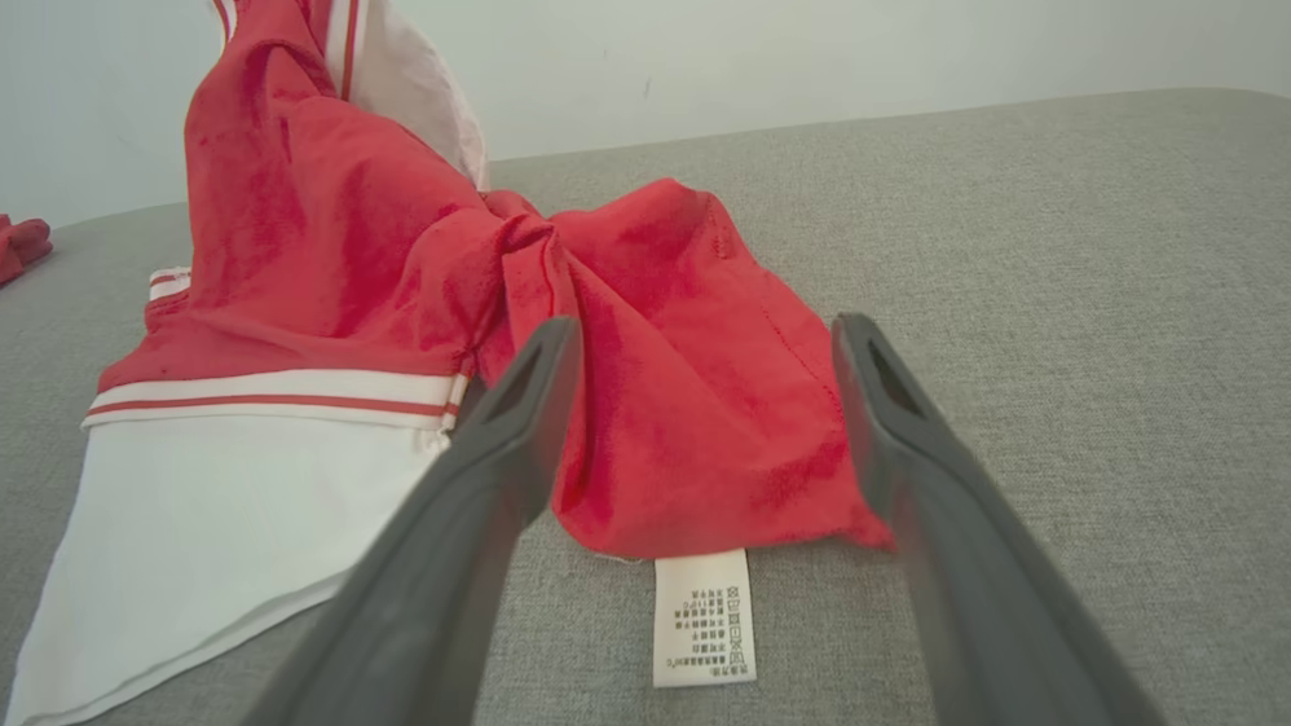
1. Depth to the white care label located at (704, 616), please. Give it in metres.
0.17
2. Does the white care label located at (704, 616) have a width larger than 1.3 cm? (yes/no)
yes
